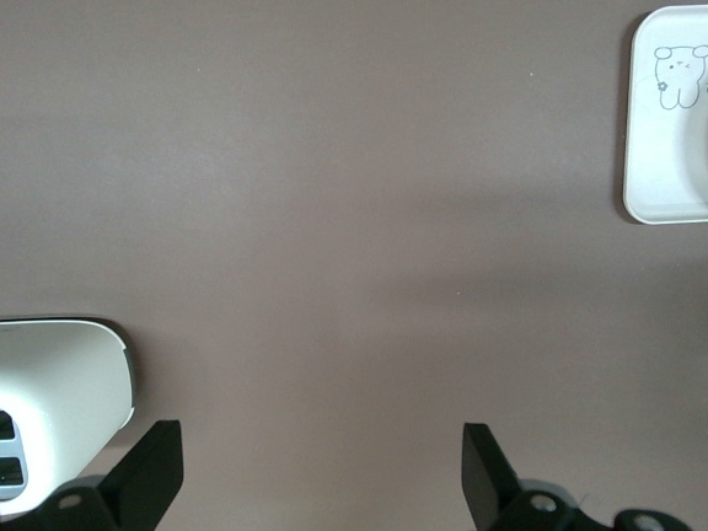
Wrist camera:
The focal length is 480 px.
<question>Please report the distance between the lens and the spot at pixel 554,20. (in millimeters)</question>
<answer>492 millimeters, roughly.</answer>
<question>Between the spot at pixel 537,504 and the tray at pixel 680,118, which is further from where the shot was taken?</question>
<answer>The tray at pixel 680,118 is farther.</answer>
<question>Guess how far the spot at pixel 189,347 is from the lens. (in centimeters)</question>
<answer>Somewhere near 53.6 centimeters.</answer>
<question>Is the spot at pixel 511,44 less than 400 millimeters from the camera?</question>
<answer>no</answer>
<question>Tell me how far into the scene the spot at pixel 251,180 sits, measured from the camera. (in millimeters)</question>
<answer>The spot at pixel 251,180 sits about 507 millimeters away.</answer>
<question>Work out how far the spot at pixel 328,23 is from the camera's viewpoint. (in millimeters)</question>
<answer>The spot at pixel 328,23 sits about 483 millimeters away.</answer>
